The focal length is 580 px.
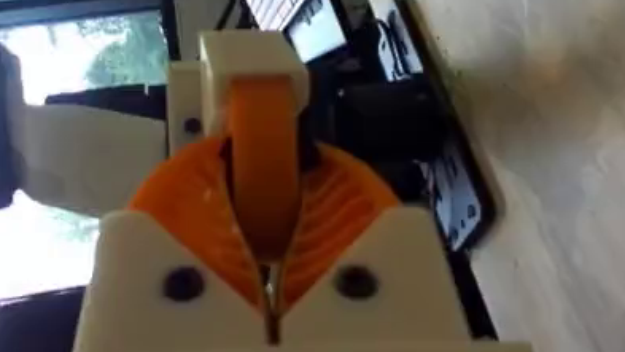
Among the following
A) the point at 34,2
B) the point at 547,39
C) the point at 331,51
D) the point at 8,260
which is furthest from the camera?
the point at 34,2

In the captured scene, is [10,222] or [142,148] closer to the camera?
[142,148]

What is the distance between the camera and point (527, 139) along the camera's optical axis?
0.340 m

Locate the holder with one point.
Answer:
(252, 66)

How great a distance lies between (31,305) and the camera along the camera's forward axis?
2.022 m

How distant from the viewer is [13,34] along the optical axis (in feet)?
10.578

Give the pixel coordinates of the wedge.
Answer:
(263, 161)

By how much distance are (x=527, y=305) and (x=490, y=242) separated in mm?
48

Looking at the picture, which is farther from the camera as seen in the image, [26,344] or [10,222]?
[10,222]

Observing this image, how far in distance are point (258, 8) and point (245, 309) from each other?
1.030 metres

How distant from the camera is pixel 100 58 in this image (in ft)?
10.718

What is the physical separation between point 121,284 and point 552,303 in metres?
0.276

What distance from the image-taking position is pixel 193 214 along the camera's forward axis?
0.160 metres

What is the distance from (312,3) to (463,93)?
446 millimetres

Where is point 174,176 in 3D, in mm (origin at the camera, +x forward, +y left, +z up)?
(168, 41, 0)

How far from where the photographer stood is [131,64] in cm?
327.4

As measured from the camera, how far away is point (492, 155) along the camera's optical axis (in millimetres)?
380

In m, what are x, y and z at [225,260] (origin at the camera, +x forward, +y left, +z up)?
(0.148, 0.022, -0.021)

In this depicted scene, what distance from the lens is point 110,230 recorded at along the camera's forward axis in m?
0.149
